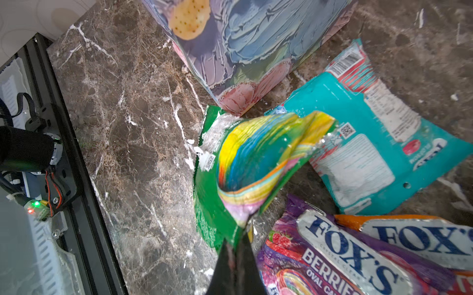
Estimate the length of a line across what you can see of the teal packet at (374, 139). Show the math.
Actual span ~ 15.1 cm
Edge pixels: (321, 74), (417, 191)
Span in pixels = sqrt((417 - 321)**2 + (191 - 74)**2) = 151 px
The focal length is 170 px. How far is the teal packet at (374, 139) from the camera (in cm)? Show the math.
Depth = focal length * actual span / span in pixels = 170 * 15.1 / 151 = 17.0 cm
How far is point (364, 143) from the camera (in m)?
0.167
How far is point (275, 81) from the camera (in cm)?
21.9
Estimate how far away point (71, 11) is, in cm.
40.2
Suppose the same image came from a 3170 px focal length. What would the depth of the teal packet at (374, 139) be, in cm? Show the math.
Depth = focal length * actual span / span in pixels = 3170 * 15.1 / 151 = 317.0 cm
